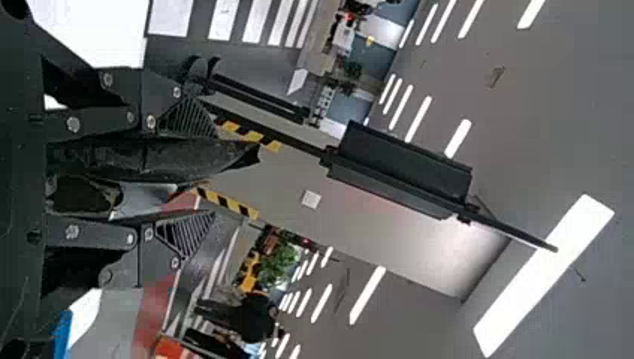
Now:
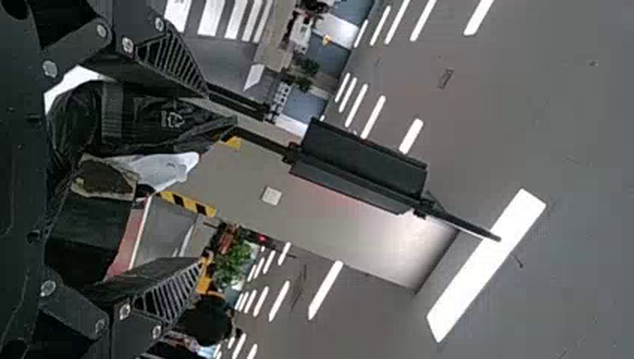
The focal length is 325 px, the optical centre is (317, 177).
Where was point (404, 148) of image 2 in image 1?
[450, 151]
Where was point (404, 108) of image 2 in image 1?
[451, 109]
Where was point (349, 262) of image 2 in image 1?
[391, 268]
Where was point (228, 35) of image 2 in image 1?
[271, 42]
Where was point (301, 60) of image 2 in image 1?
[344, 63]
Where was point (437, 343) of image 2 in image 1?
[485, 357]
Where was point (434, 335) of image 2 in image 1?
[482, 350]
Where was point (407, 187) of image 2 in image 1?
[449, 191]
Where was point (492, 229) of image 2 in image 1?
[548, 238]
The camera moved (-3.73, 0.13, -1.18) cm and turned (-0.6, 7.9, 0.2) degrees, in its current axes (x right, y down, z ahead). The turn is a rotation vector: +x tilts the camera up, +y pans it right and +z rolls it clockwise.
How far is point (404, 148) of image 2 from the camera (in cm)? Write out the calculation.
In image 1: (450, 151)
Lens distortion: small
Without the rotation = (450, 151) rotated by (0.6, -7.9, -0.2) degrees = (400, 148)
Parallax in x = 400 − 404 = -4 px, too small to triangulate
Depth by eye ≈ 424.9 cm
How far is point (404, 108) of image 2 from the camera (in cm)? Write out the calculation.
In image 1: (451, 109)
Lens distortion: small
Without the rotation = (451, 109) rotated by (0.6, -7.9, -0.2) degrees = (401, 108)
Parallax in x = 401 − 404 = -3 px, too small to triangulate
Depth by eye ≈ 484.3 cm
